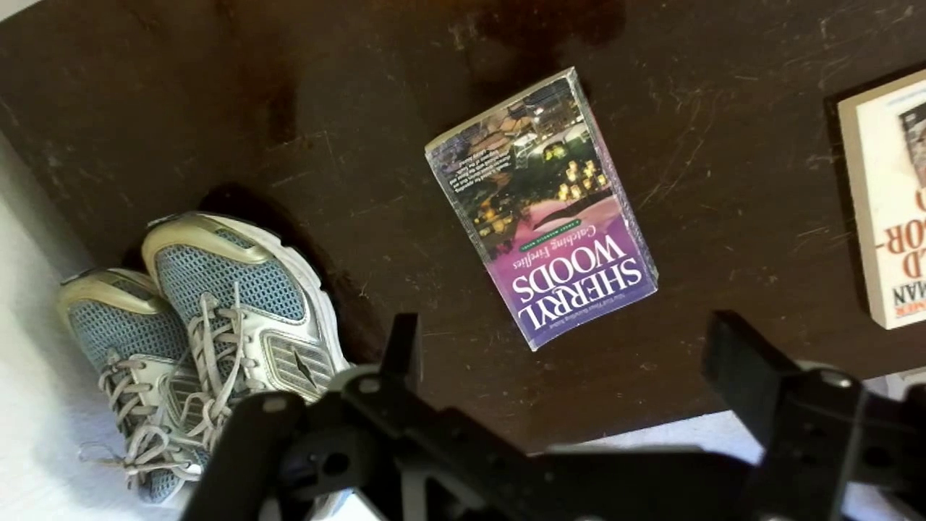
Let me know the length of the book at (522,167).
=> ~17.1 cm.
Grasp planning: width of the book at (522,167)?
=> ~10.8 cm.
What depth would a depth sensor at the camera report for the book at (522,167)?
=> ~35.5 cm.
